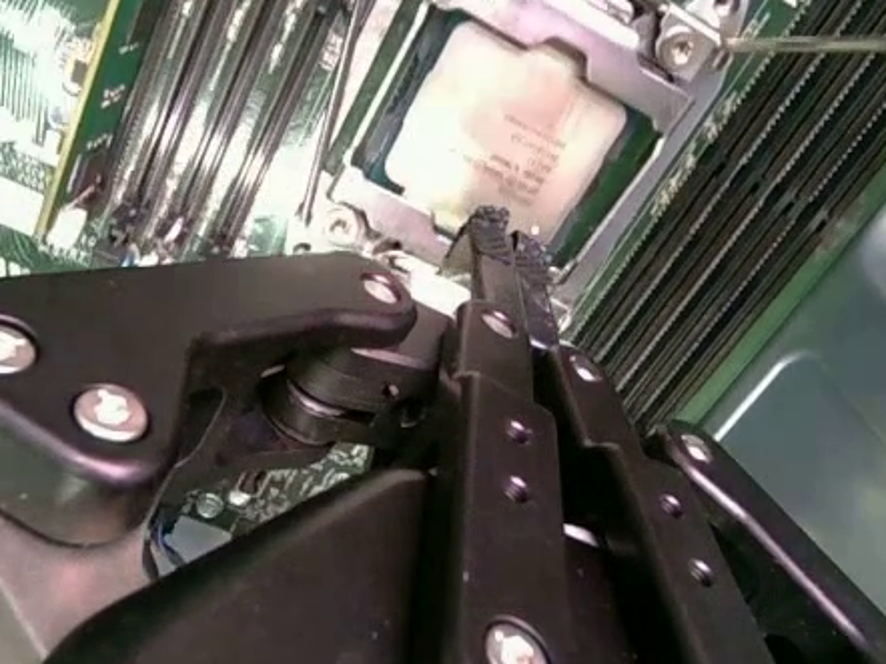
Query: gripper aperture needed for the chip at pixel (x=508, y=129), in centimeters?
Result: 4.4 centimeters.
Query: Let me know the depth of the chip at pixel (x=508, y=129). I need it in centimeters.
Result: 17.3 centimeters.
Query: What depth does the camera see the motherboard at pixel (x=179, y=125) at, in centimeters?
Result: 17.5 centimeters.
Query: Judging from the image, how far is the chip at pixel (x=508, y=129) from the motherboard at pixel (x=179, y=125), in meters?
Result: 0.072 meters.
